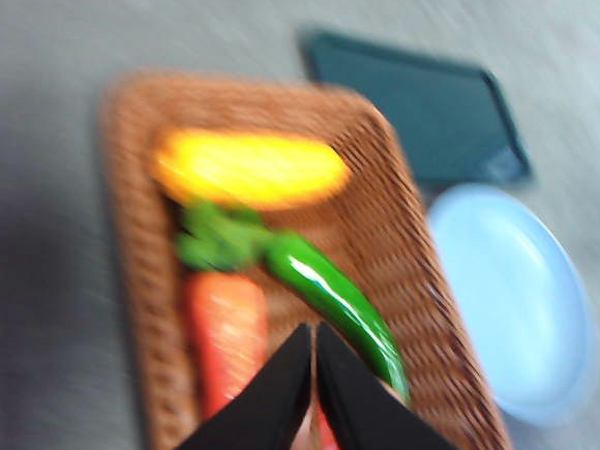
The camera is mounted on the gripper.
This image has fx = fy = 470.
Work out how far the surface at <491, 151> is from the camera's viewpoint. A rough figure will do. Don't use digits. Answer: Fifty-one centimetres.
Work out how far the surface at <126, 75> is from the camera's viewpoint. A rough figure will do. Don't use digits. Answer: Thirty-four centimetres.
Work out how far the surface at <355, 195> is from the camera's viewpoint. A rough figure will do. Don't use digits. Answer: Thirty-five centimetres.
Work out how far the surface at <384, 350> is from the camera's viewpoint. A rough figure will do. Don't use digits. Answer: Thirty centimetres.
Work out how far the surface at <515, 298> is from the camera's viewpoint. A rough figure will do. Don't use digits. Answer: Forty-three centimetres.
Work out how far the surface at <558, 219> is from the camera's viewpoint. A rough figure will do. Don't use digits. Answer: Fifty-two centimetres.
